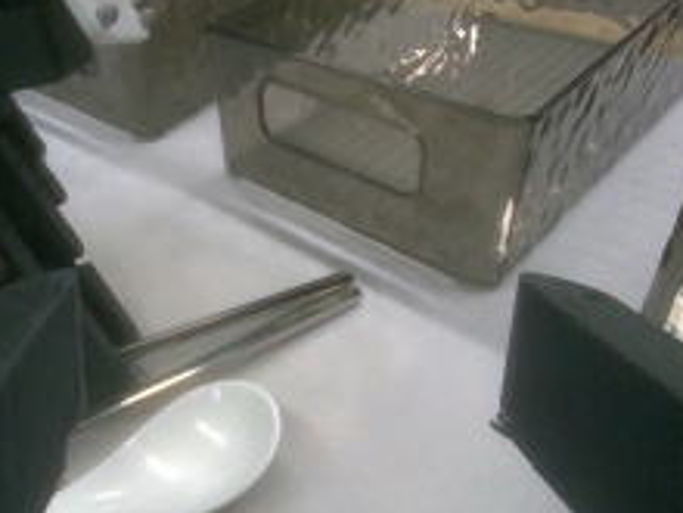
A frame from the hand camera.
[request] Find the distance between the surface at (150, 296) and the camera. Answer in a sentence.
[reply] I'd say 27.3 centimetres.
[request] How far would I have to move to get from the surface at (361, 234) to the surface at (150, 296) in a straight line? Answer in a sentence.
[reply] My estimate is 9.7 centimetres.
[request] what depth is the surface at (243, 141) at
Tell me briefly.
[reply] About 32.3 centimetres.
[request] Along the viewing direction, how far away is the surface at (361, 234)? Tell me briefly.
[reply] 30.7 centimetres from the camera.
[request] Who's closer to the camera, the surface at (321, 396) or the surface at (274, 141)? Answer in a sentence.
[reply] The surface at (321, 396) is nearer the lens.
